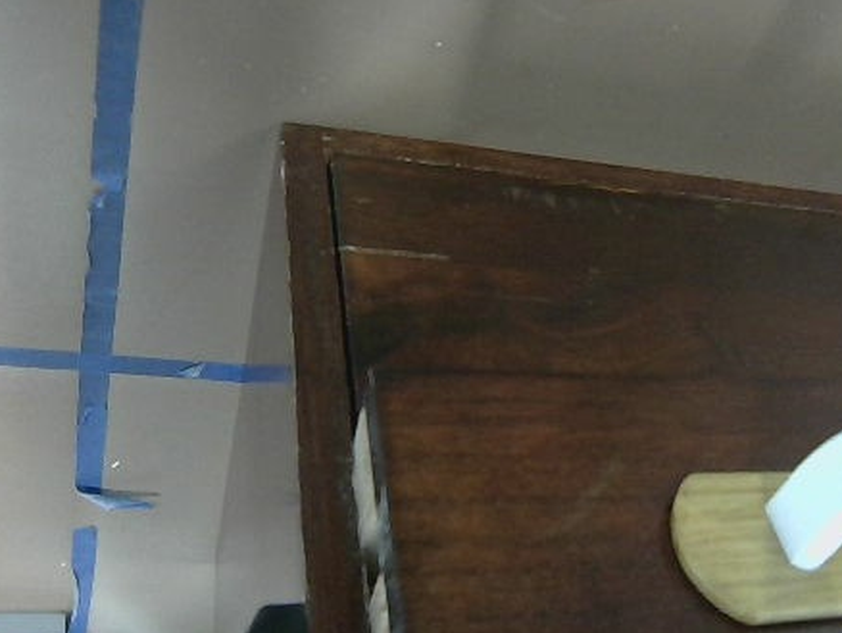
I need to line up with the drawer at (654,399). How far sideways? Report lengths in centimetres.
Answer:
Right: 2.2 cm
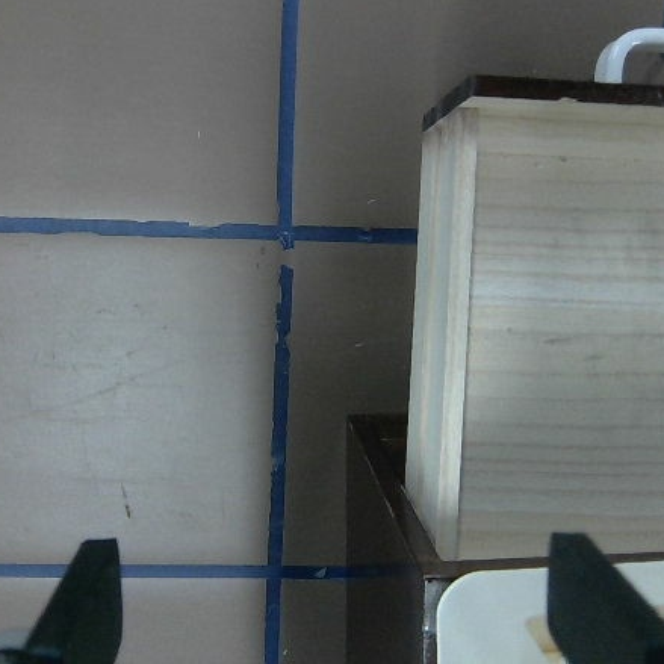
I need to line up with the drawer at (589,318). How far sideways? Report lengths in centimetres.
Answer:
Right: 14.6 cm
